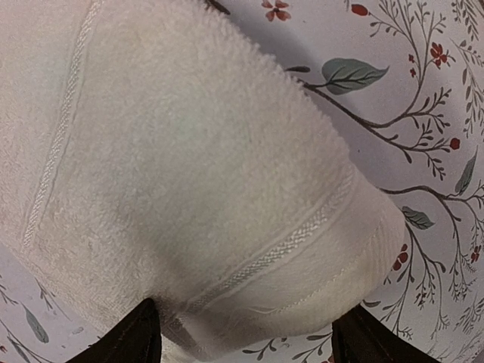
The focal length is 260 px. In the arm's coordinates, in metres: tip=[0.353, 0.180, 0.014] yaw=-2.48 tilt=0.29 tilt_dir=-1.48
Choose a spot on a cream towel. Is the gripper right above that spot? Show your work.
Cream towel: at (174, 173)
Where the gripper would land: (245, 306)
Error right in the picture ~ -0.022 m
Error up in the picture ~ 0.056 m
Picture right, in the arm's axes = (cos(yaw), sin(yaw)) = (cos(-2.48), sin(-2.48)) = (-0.789, -0.614)
Picture up, in the arm's axes = (-sin(yaw), cos(yaw)) = (0.614, -0.789)
Move = error right * picture right + error up * picture up = -0.022 * (-0.789, -0.614) + 0.056 * (0.614, -0.789) = (0.052, -0.031) m
Target = tip + move = (0.353, 0.180) + (0.052, -0.031) = (0.405, 0.149) m
Length of the move = sqrt(0.052**2 + (-0.031)**2) = 0.061 m
Lined up (within 0.02 m)? 0.061 >= 0.02, so no
